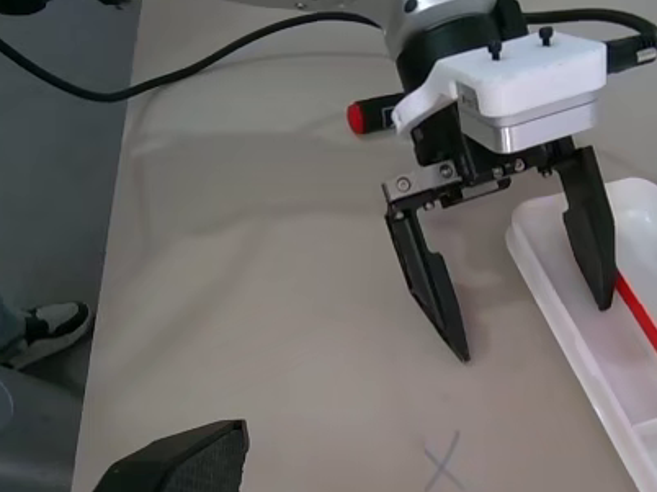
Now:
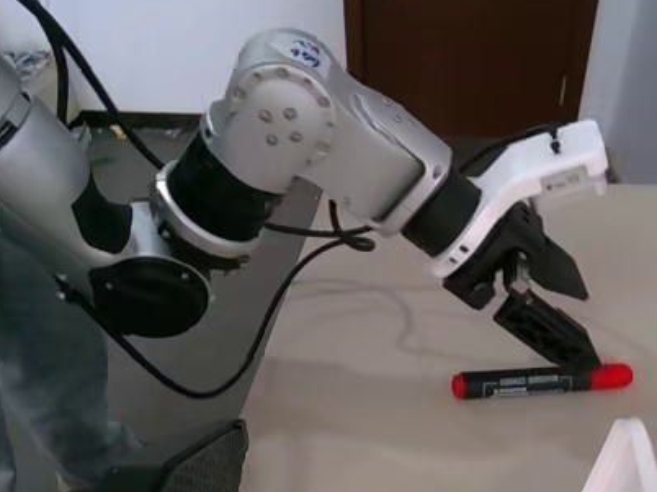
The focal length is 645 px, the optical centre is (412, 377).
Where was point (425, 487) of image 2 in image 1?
[343, 224]
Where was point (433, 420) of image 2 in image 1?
[337, 158]
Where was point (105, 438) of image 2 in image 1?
out of view
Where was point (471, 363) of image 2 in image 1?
[366, 95]
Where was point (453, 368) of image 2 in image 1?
[347, 103]
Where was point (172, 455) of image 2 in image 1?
on the gripper
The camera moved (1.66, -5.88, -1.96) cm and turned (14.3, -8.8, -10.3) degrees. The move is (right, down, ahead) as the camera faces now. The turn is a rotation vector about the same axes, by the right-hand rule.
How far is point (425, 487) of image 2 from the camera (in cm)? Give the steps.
In image 1: (343, 224)
Lens distortion: small
Without the rotation = (343, 224) rotated by (-14.3, 8.8, 10.3) degrees = (456, 387)
Parallax in y = 387 - 487 = -100 px
Pixels from centre = 387 - 377 = 10 px
Depth = (focal length * move down - pixels from centre * move ahead) / parallax = (645 * (-5.88) - 10 * (-1.96)) / (-100) = (-3792.6 - (-19.6)) / (-100) = -3773 / (-100) = 37.7 cm
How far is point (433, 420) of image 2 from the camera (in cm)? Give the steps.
In image 1: (337, 158)
Lens distortion: small
Without the rotation = (337, 158) rotated by (-14.3, 8.8, 10.3) degrees = (462, 326)
Parallax in y = 326 - 420 = -94 px
Pixels from centre = 326 - 377 = -51 px
Depth = (focal length * move down - pixels from centre * move ahead) / parallax = (645 * (-5.88) - (-51) * (-1.96)) / (-94) = (-3792.6 - 99.96) / (-94) = -3892.56 / (-94) = 41.4 cm
